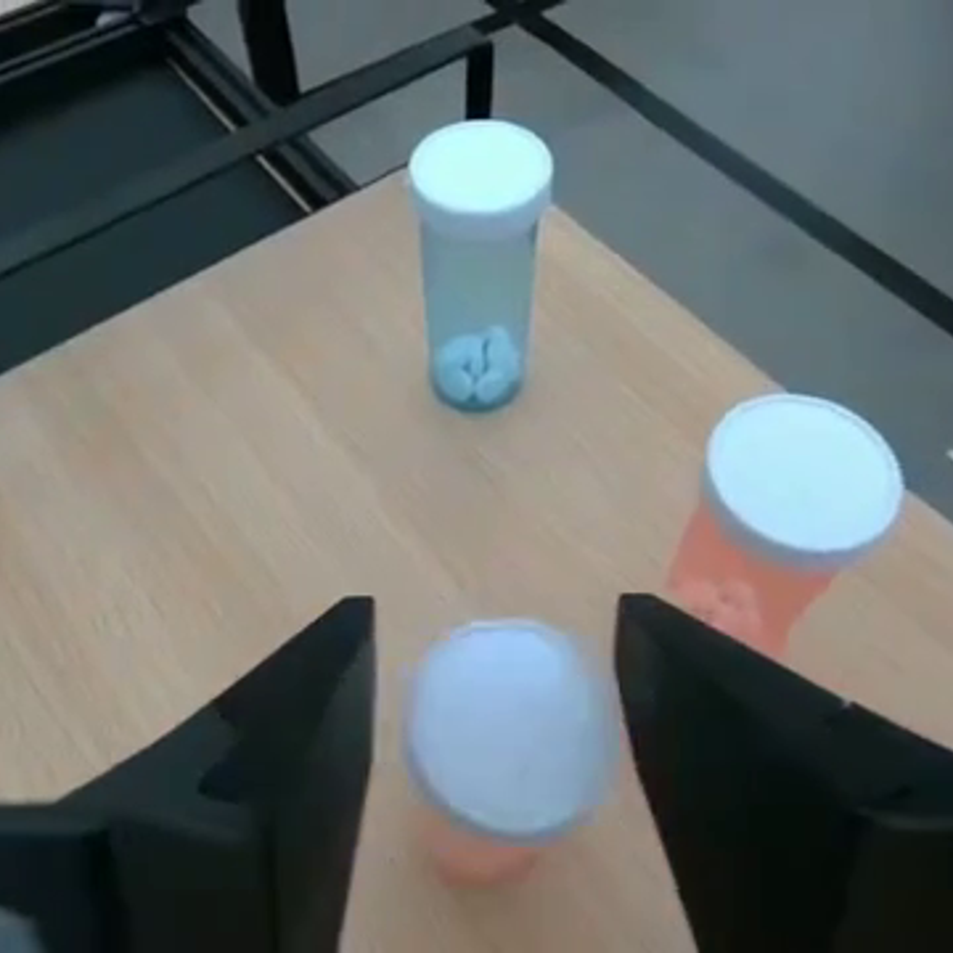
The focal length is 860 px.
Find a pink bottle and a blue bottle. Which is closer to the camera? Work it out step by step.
Pink bottle: pixel (493, 742), depth: about 10.1 cm
Blue bottle: pixel (483, 266), depth: about 16.4 cm
Compare the depths: 10.1 < 16.4
Closer: pink bottle
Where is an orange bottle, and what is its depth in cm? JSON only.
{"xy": [784, 541], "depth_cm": 11.5}
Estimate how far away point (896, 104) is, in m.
1.838
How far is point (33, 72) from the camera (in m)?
0.518
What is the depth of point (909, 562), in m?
0.175
